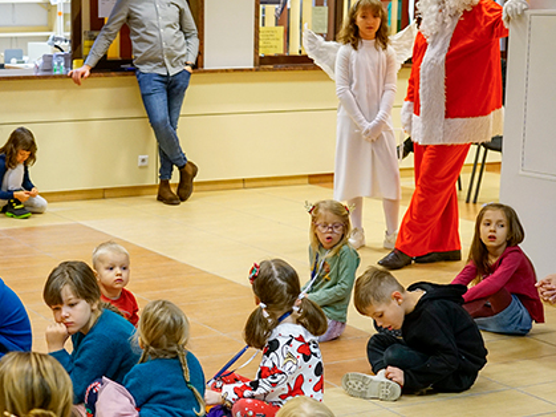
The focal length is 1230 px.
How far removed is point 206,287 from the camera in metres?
7.25

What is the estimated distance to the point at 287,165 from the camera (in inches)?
453

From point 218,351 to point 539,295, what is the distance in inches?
61.7

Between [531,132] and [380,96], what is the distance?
1.74 metres

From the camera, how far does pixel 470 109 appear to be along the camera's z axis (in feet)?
27.2

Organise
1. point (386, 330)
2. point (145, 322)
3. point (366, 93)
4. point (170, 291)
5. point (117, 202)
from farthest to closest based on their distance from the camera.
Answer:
point (117, 202) > point (366, 93) > point (170, 291) > point (386, 330) > point (145, 322)

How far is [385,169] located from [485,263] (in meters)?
2.50

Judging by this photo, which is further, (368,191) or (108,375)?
(368,191)

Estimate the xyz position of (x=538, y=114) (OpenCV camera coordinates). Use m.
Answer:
(1.47, -0.53, 7.29)

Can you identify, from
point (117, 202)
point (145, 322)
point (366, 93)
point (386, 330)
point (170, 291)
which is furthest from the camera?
point (117, 202)

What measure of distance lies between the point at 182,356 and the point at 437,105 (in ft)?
14.4

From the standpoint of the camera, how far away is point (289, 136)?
11.5 meters

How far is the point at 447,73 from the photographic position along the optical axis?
8.28 m

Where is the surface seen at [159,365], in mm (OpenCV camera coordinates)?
(-404, 541, 4200)

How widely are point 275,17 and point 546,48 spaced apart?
450 cm

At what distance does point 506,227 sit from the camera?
246 inches

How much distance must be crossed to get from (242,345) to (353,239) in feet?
9.43

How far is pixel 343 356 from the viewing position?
19.8 feet

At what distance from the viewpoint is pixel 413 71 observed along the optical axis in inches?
343

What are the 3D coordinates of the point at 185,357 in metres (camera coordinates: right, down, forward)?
(-0.32, 0.52, 4.23)

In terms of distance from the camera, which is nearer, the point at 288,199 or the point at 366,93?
the point at 366,93

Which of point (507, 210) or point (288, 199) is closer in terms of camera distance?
point (507, 210)

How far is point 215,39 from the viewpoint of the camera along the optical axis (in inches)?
432
